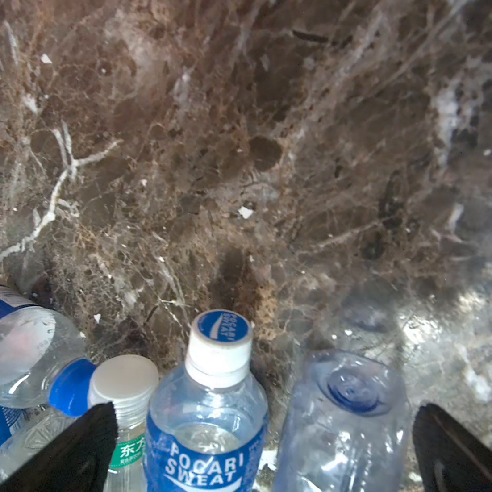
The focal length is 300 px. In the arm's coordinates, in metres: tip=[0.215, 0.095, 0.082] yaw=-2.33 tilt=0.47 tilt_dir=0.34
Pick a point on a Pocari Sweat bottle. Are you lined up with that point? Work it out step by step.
Pocari Sweat bottle: at (209, 433)
Going straight down, the gripper lands at: (316, 314)
Gap right in the picture ~ -0.034 m
Gap up in the picture ~ -0.038 m
Picture right, in the arm's axes = (cos(yaw), sin(yaw)) = (cos(-2.33), sin(-2.33)) = (-0.688, -0.725)
Picture up, in the arm's axes = (-sin(yaw), cos(yaw)) = (0.725, -0.688)
Move = gap right * picture right + gap up * picture up = -0.034 * (-0.688, -0.725) + (-0.038) * (0.725, -0.688) = (-0.004, 0.051) m
Goal = tip + move = (0.215, 0.095) + (-0.004, 0.051) = (0.211, 0.146) m
Length of the move = sqrt((-0.004)**2 + 0.051**2) = 0.051 m
Lined up (within 0.02 m)? 0.051 >= 0.02, so no
